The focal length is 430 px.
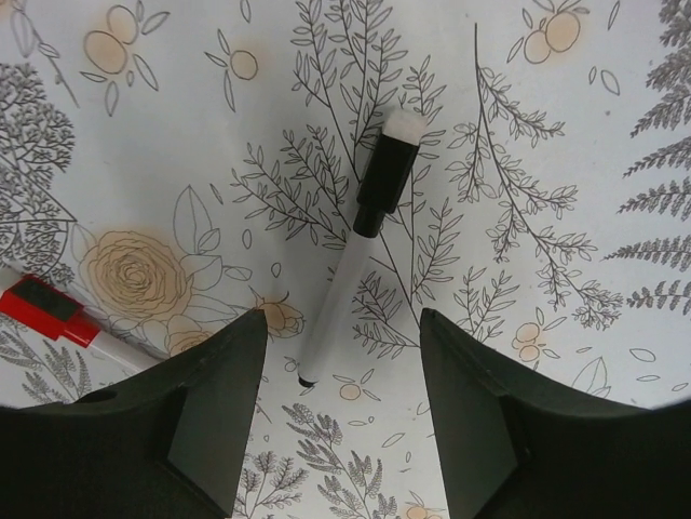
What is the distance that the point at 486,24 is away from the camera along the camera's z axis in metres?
0.121

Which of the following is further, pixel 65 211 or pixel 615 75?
pixel 65 211

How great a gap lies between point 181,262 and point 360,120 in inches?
3.26

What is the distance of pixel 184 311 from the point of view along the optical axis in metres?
0.167

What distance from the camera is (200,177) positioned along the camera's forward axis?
0.143 metres

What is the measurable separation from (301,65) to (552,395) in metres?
0.110

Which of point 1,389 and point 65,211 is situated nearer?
point 65,211

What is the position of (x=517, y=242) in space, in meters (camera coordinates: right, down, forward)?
(0.061, -0.008, 0.150)

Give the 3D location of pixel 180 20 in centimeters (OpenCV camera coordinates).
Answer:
(-4.8, -7.1, 12.2)

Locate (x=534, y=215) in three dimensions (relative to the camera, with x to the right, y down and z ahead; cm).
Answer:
(6.5, -1.7, 14.6)

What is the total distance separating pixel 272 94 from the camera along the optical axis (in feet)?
0.429

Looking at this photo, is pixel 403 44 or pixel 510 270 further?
pixel 510 270

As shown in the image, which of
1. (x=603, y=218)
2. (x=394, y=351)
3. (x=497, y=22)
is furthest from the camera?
(x=394, y=351)

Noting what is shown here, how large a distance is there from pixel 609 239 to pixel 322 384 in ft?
0.407

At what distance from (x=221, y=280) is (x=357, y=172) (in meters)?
0.066

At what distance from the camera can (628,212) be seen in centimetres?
14.4

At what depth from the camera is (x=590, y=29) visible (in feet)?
0.396

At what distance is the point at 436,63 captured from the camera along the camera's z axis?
12.6 cm

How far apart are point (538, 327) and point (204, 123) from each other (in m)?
0.143

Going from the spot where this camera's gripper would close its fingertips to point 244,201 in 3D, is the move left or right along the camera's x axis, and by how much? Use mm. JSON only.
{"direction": "left", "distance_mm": 34}

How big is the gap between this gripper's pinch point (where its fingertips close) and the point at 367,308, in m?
0.018

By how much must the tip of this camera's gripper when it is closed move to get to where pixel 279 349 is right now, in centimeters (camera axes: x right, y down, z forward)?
(-2.6, 1.6, 2.5)

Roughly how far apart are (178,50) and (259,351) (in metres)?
0.095

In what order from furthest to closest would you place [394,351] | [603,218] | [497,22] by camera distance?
[394,351], [603,218], [497,22]

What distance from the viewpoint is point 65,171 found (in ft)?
0.470

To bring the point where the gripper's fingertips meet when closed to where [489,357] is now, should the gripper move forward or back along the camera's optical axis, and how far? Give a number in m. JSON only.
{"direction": "back", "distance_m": 0.051}

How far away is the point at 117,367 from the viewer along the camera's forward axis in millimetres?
181
